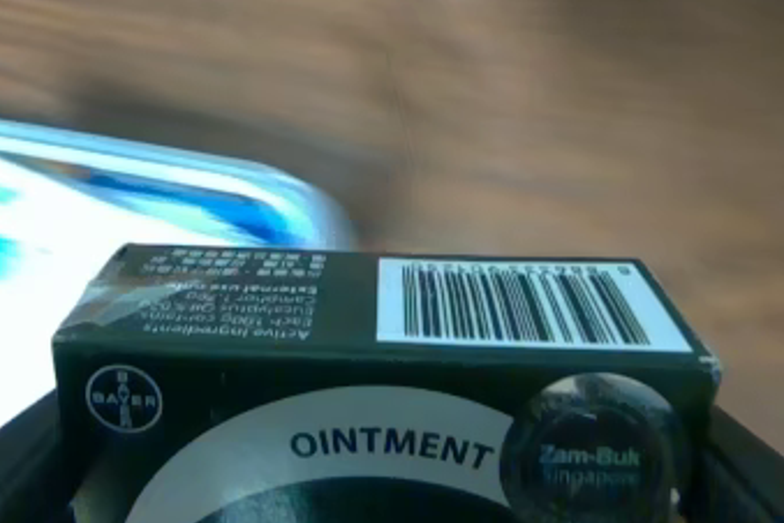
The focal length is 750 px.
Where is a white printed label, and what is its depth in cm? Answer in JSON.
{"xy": [449, 304], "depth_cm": 7.9}
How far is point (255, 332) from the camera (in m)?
0.073
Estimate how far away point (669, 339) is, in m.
0.073
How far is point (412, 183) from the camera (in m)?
0.282
